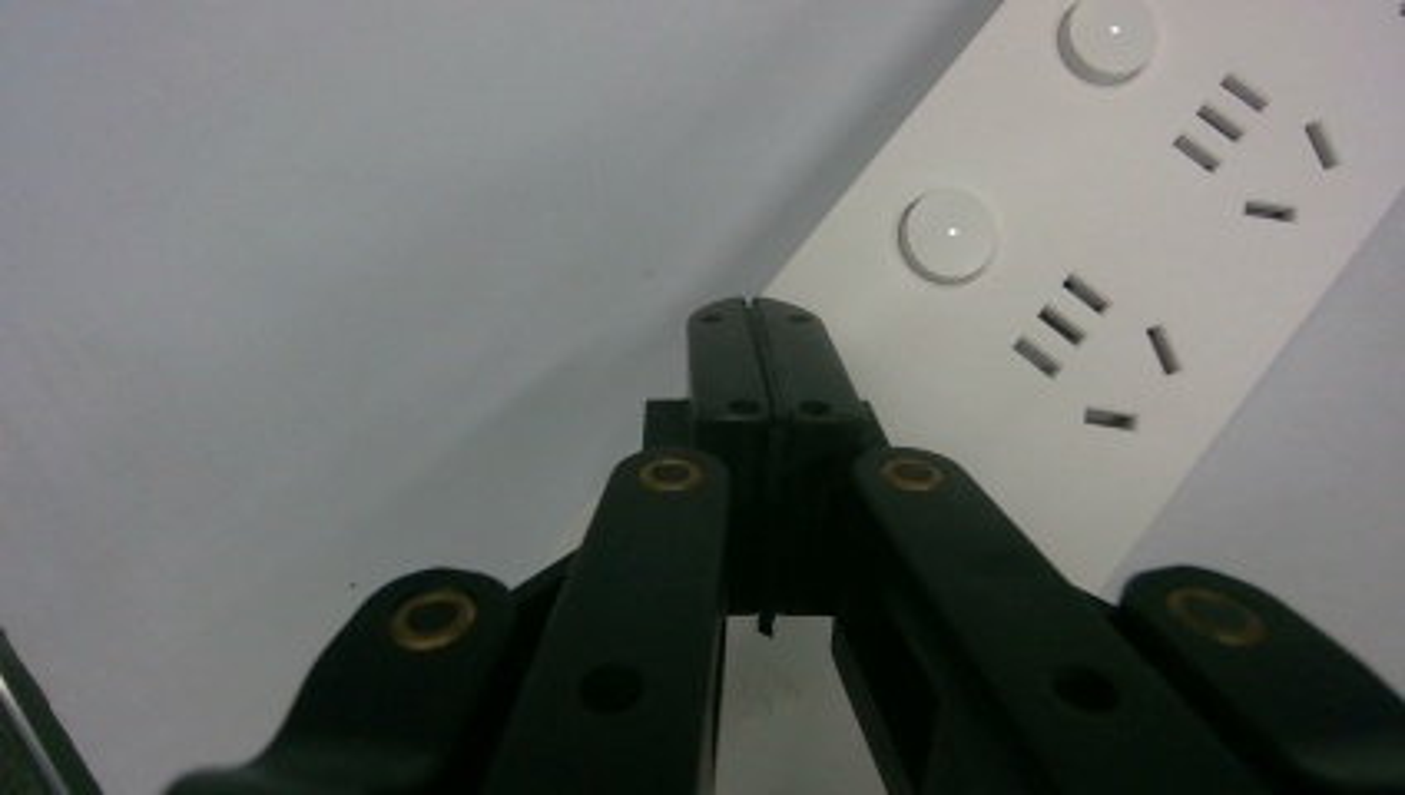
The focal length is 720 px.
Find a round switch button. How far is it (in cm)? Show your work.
Pixel: (949, 236)
Edge pixels: (899, 236), (995, 236)
Size in pixels = 995 - 899 = 96 px
Actual size: about 1.5 cm
Depth = focal length * actual size / size in pixels = 720 * 1.5 / 96 = 11.2 cm
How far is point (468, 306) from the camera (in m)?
0.144
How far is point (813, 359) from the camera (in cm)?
9.2
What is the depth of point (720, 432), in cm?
8.3
